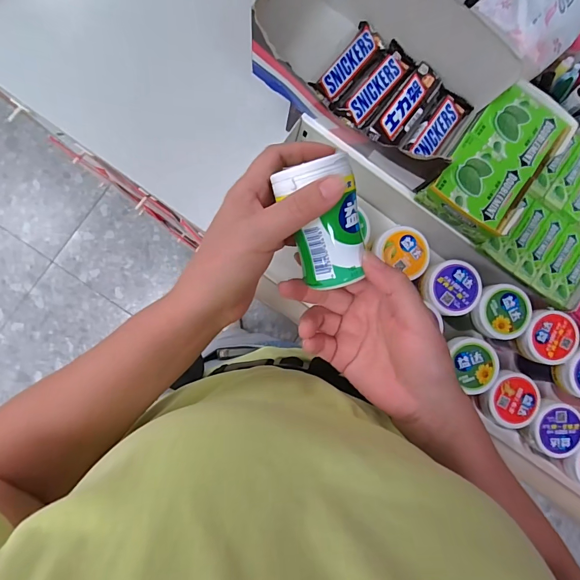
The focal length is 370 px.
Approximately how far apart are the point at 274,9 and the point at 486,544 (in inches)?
17.83

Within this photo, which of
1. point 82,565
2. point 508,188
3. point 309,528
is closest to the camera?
point 82,565

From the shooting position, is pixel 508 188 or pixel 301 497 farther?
pixel 508 188

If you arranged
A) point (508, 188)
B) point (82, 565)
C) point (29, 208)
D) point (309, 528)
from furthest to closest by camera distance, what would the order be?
point (29, 208) > point (508, 188) > point (309, 528) > point (82, 565)

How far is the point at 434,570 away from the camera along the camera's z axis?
160 millimetres

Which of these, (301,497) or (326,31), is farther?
(326,31)

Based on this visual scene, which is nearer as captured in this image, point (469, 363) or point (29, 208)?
point (469, 363)

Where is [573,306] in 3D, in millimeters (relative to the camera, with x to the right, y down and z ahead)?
(282, 16, 372)

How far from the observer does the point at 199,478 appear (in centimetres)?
15.8

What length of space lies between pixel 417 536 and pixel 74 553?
14.2 cm

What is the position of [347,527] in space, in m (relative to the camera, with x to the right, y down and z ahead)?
(0.025, 0.105, 0.165)

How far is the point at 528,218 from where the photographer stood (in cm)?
37.9

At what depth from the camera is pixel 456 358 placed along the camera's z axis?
0.363m

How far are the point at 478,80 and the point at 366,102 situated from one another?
0.102 m

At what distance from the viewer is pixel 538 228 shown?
380 mm

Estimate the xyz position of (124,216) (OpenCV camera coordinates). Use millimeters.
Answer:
(-545, -242, 1234)

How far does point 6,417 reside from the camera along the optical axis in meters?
0.246

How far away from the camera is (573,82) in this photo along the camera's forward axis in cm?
35.6

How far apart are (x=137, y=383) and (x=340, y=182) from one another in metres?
0.186

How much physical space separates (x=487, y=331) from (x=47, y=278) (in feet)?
4.185

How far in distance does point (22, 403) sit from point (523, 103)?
1.576 feet

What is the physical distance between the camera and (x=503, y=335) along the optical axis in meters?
0.369

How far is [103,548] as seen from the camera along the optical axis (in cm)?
13.2
